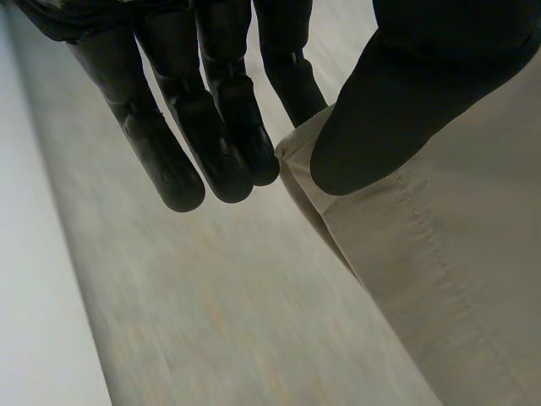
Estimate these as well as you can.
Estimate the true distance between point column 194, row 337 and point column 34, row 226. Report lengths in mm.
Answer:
approx 353 mm
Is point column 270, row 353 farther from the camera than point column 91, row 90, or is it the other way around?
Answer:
Point column 91, row 90.
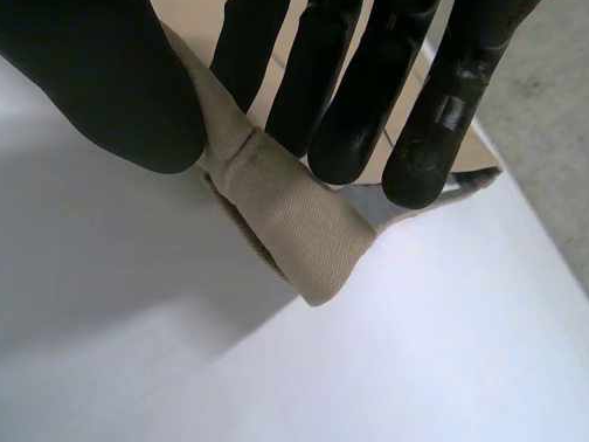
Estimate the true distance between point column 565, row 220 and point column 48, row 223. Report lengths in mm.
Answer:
approx 606 mm
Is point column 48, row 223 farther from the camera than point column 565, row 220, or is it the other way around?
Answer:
Point column 565, row 220.
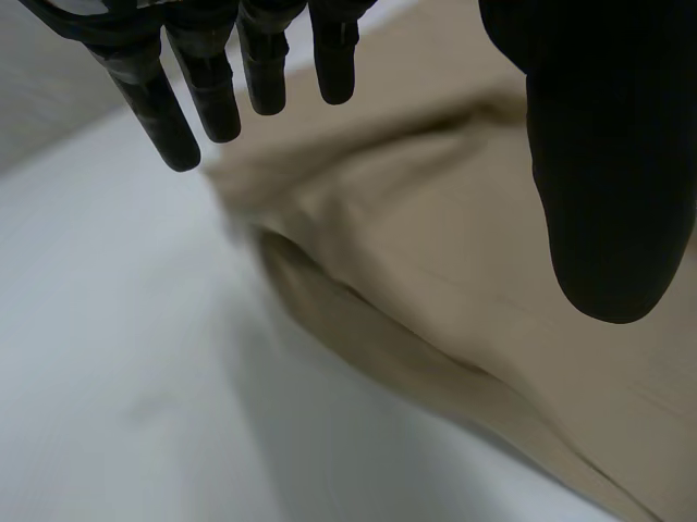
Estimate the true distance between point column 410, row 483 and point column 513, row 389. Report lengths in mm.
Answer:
approx 56 mm
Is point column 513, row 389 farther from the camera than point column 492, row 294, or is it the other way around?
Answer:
Point column 492, row 294.
